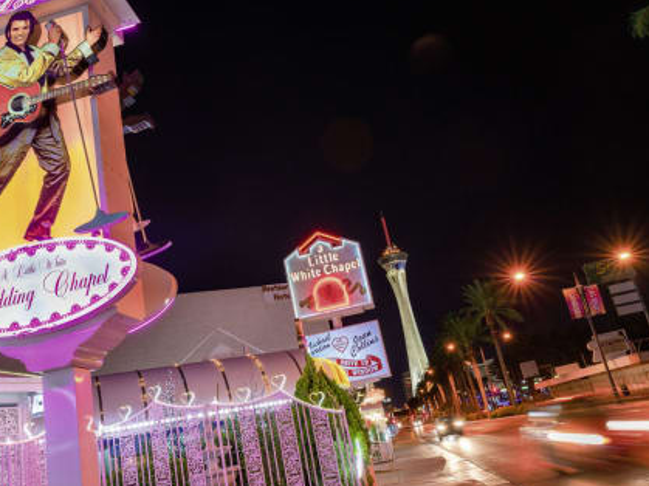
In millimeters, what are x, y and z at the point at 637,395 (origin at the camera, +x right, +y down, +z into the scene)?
(19846, 9677, 43764)

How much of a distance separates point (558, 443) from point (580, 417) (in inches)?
440

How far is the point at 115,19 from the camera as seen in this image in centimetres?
1185

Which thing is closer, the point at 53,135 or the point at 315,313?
the point at 53,135

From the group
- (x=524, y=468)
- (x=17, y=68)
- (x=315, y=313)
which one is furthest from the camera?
(x=315, y=313)

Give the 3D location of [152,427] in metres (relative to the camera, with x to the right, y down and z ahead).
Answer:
(-2.72, 2.92, 10.26)

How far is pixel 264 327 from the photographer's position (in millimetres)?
39181

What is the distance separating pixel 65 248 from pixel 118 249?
33.4 inches

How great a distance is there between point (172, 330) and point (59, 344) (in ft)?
94.5

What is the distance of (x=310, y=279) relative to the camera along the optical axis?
30.9m

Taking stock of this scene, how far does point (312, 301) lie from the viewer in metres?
30.6

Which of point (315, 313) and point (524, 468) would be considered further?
point (315, 313)

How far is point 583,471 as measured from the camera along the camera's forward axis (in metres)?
16.7

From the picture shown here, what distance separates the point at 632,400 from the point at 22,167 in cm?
4080

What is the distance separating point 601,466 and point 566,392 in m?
67.3

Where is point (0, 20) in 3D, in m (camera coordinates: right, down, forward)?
(-5.72, -3.93, 11.00)

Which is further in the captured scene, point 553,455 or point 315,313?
point 315,313

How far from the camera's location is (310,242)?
32130mm

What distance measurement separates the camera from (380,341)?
102 feet

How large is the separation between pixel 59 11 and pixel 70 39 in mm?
724

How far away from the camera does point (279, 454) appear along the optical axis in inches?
478

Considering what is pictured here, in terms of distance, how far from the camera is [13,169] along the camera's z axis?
1010cm

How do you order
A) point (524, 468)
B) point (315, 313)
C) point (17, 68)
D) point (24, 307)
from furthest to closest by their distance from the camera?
point (315, 313), point (524, 468), point (17, 68), point (24, 307)
